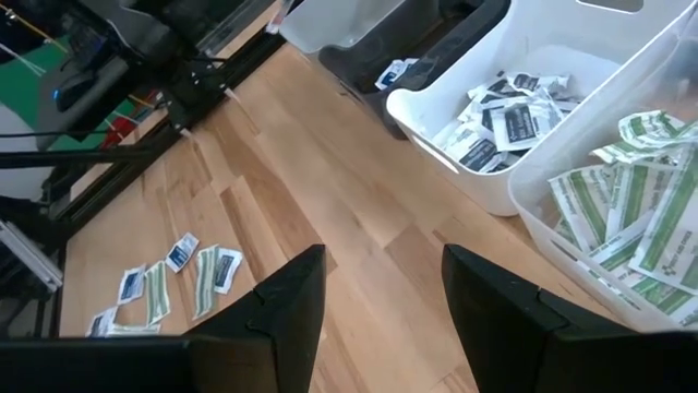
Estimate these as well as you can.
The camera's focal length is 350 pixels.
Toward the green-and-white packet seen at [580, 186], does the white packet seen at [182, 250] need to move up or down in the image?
Up.

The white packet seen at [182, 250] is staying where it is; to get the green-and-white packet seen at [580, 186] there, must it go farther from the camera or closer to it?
Farther.

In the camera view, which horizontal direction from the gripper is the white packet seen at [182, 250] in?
Left.

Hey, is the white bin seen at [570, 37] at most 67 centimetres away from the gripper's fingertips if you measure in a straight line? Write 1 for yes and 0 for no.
1

